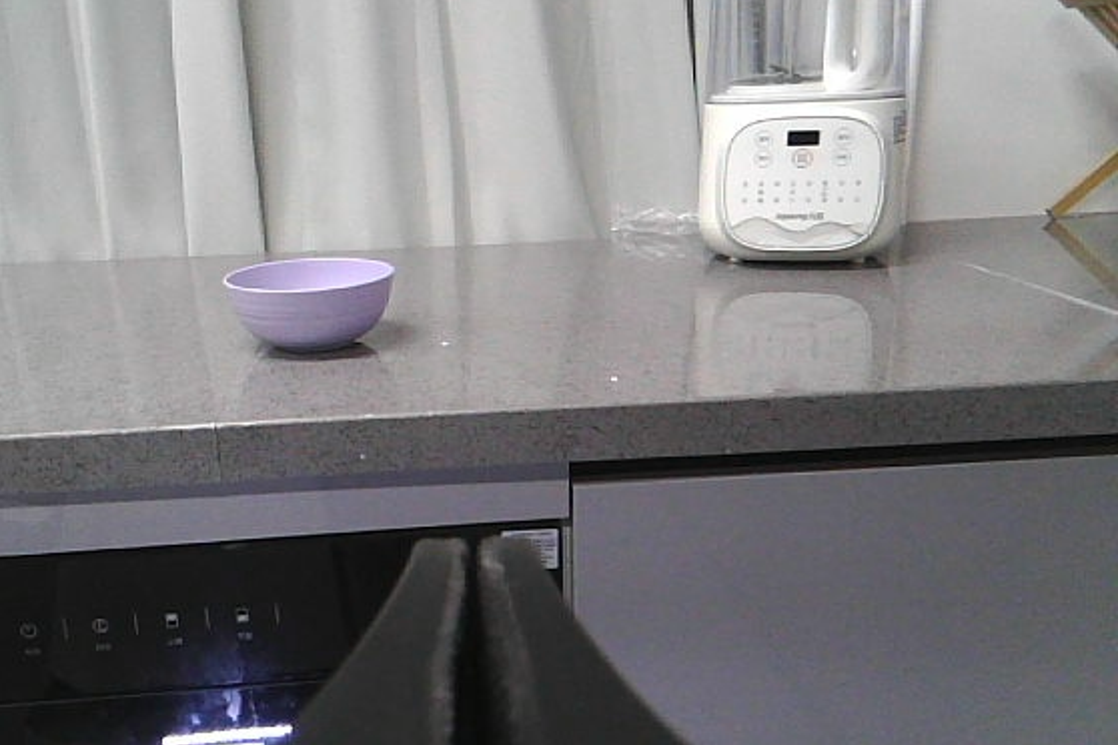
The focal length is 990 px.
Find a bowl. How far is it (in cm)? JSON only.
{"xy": [311, 301], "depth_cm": 72.2}
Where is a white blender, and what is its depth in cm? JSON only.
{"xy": [802, 93], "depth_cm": 97.4}
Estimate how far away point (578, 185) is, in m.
1.229
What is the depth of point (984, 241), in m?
1.115
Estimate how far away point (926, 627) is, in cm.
71.2
